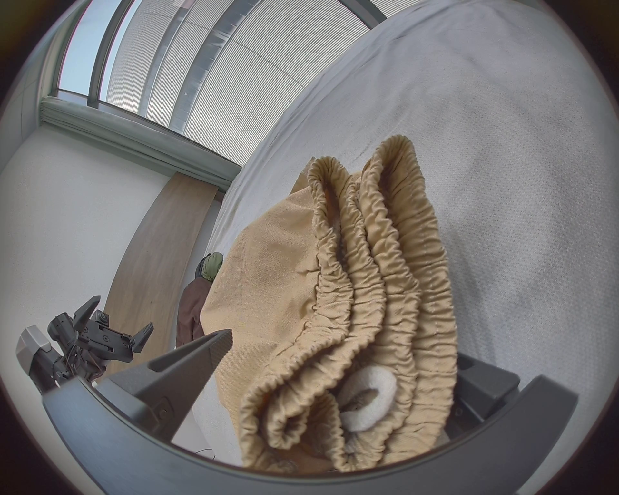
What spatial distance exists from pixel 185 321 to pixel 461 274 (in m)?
0.600

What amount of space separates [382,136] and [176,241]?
46.45 inches

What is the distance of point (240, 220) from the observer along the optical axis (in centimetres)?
45.4

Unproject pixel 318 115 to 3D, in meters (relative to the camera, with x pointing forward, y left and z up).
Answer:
(0.294, -0.019, 0.275)

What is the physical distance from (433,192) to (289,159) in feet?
0.973

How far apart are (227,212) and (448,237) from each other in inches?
32.29

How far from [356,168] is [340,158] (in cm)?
3.8

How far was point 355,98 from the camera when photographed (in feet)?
0.669

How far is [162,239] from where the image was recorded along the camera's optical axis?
2.712ft

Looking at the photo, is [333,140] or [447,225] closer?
[447,225]

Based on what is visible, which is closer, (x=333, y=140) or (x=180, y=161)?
(x=333, y=140)

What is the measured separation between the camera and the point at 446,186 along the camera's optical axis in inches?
3.12

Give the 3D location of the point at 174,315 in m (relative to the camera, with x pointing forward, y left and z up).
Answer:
(0.714, 0.725, -0.365)

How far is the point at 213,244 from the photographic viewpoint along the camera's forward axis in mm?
729

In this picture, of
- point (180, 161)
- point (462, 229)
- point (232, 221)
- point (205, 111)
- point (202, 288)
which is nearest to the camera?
point (462, 229)

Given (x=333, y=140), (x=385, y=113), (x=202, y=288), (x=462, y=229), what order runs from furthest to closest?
(x=202, y=288), (x=333, y=140), (x=385, y=113), (x=462, y=229)

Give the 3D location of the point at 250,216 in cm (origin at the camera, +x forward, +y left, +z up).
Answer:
(38.6, 14.0, 7.5)

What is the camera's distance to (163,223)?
862 mm

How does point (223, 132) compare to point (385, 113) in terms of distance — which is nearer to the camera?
point (385, 113)

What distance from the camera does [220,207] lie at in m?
1.228

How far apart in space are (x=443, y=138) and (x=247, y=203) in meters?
0.466

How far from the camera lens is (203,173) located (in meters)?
1.096

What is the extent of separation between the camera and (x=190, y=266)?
0.891 metres
